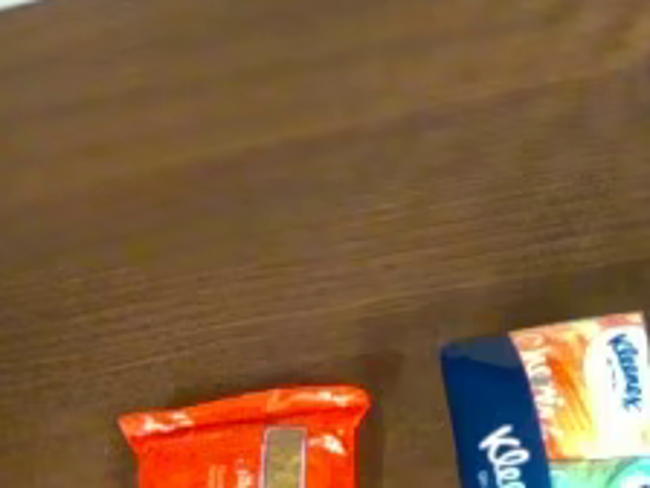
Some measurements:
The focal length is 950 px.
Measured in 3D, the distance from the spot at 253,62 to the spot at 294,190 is 9 centimetres.
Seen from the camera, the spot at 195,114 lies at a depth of 50 centimetres.
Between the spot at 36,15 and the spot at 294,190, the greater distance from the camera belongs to the spot at 36,15.
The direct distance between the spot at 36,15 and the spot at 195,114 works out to 14 centimetres.
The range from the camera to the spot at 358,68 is 49 centimetres.
